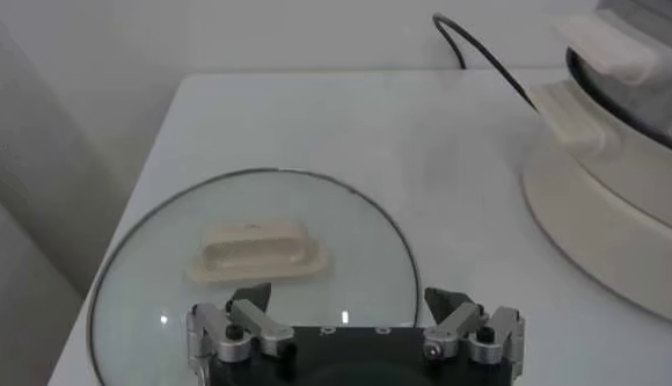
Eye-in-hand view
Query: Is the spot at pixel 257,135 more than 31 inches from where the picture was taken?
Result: No
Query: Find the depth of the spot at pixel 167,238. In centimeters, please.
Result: About 35.5 centimeters
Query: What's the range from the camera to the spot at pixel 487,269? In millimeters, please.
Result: About 344 millimeters
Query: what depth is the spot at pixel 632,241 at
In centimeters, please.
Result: About 29.0 centimeters
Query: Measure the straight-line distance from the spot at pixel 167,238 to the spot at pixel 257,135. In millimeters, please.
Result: About 180 millimeters
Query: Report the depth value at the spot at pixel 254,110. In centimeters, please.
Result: About 51.8 centimeters
